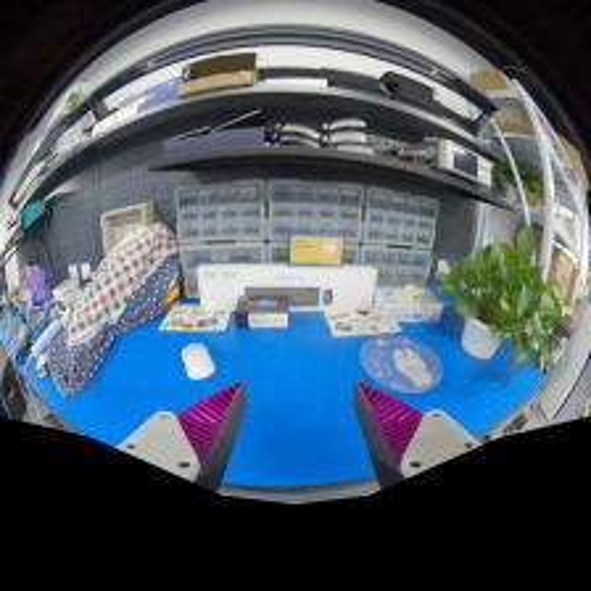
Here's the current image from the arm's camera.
Question: Do you have the round light-blue mouse mat in sight? Return a boolean.
Answer: True

Question: Please report the distance between the lens and the surface at x=222, y=172. In centimeters, please.
Answer: It's about 71.2cm away.

Question: For the log: distance between the white mouse near x=196, y=360 and the surface at x=217, y=151 in centimeters? If something is missing from the image, reply "None".
Answer: Best guess: 46.7cm.

